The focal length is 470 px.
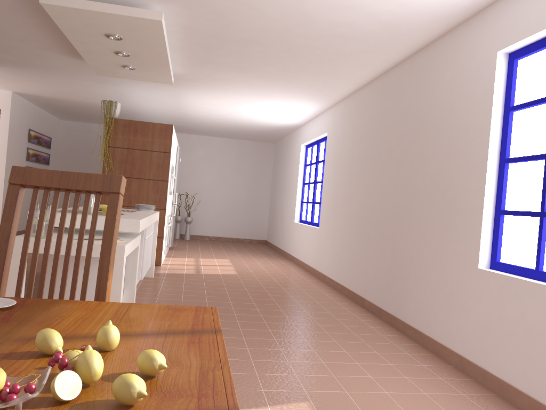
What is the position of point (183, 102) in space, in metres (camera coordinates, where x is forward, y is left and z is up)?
(7.53, 1.43, 1.63)

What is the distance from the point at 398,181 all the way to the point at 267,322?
1.79m

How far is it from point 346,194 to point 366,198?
2.36 ft

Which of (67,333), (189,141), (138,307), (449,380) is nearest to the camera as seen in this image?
(67,333)

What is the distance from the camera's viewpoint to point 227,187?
37.8 ft

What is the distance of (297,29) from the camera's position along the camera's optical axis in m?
3.98

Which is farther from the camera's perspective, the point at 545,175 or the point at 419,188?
the point at 419,188

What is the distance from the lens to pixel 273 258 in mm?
8772

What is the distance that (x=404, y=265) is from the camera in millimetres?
4184

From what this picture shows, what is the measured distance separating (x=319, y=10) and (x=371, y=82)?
197 centimetres

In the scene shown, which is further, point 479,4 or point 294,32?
point 294,32

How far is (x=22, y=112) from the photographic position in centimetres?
845

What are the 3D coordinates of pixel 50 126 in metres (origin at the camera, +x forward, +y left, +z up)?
(10.10, 4.75, 1.68)

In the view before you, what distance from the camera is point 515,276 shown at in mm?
2799

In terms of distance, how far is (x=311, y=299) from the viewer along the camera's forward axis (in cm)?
523

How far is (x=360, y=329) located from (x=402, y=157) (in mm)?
1618

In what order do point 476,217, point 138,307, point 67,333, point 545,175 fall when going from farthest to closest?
point 476,217
point 545,175
point 138,307
point 67,333

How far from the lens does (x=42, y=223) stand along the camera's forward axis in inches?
54.5

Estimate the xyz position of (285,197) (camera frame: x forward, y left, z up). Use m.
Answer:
(9.78, -0.26, 0.15)

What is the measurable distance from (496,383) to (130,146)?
17.5 ft

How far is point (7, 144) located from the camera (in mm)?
7910

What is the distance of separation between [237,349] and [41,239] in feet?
4.94

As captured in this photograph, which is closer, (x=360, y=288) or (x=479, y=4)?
(x=479, y=4)
